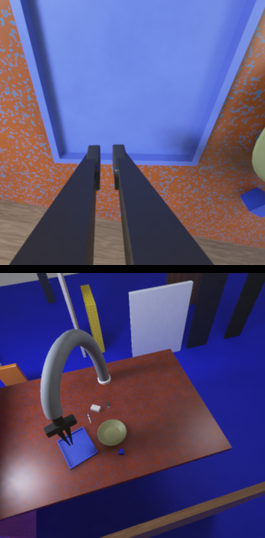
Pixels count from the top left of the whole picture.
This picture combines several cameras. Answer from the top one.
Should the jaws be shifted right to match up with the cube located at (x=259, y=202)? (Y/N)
Y.

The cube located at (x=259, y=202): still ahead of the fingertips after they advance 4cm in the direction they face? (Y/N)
Y.

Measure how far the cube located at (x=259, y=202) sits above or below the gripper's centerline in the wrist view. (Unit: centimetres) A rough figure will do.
Down 13cm.

